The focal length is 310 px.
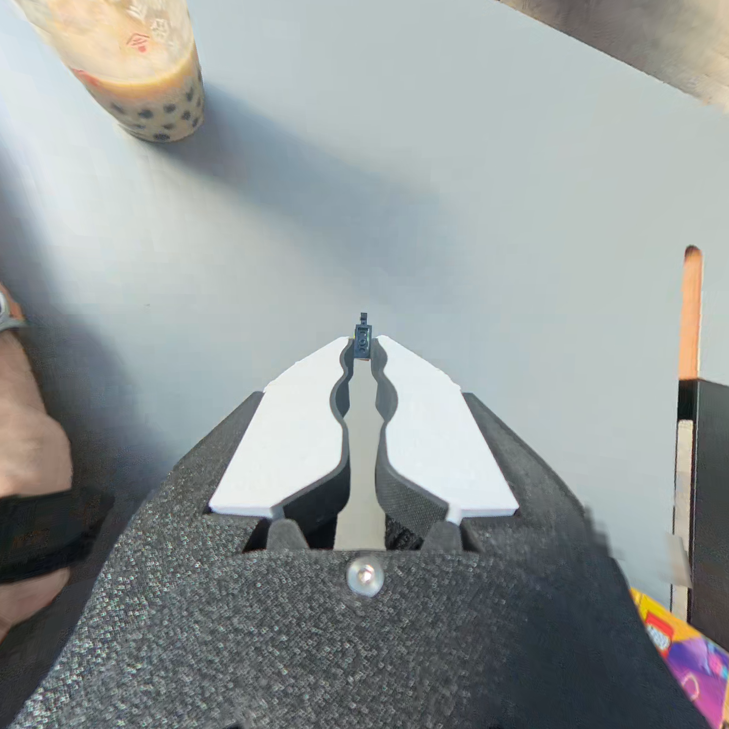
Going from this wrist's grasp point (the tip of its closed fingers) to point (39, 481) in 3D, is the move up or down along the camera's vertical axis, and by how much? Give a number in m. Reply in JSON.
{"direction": "down", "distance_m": 0.052}

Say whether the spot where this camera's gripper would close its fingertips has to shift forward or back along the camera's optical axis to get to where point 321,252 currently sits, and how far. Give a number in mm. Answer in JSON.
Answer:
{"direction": "forward", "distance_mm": 56}

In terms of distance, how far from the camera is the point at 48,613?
0.151 metres

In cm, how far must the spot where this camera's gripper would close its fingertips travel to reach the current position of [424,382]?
5.1

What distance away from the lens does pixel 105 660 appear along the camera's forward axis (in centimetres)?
4.2

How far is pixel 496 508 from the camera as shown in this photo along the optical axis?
0.209ft

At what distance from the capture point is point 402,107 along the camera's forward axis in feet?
0.730

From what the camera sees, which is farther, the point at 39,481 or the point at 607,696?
the point at 39,481

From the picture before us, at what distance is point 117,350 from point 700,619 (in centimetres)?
43.3

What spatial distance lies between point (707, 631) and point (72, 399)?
17.64 inches

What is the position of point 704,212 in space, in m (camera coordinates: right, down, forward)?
(0.305, -0.136, 0.275)

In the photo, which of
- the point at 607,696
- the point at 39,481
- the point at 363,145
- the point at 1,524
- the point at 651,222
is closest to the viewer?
the point at 607,696

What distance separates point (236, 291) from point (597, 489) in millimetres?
282

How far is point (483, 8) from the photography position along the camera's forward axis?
0.247m

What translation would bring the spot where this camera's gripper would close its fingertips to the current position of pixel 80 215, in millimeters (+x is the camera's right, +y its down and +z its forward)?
(-160, -74, 29)

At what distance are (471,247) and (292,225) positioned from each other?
12.6cm

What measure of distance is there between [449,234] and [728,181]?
297mm

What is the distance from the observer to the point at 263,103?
0.201 metres

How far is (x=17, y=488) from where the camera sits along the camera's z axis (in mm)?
101

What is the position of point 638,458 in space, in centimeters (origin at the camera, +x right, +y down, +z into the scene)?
(20.7, 7.1, 23.1)

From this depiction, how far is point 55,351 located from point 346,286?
0.163 m

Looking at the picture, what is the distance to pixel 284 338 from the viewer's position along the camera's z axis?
7.43 inches

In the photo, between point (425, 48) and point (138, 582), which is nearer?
point (138, 582)

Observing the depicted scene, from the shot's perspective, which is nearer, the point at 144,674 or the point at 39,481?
the point at 144,674

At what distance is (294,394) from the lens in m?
0.093

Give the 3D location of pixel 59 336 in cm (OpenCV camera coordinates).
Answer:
(-16.4, -1.5, 16.4)

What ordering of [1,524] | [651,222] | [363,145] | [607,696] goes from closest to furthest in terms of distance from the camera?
[607,696] < [1,524] < [363,145] < [651,222]
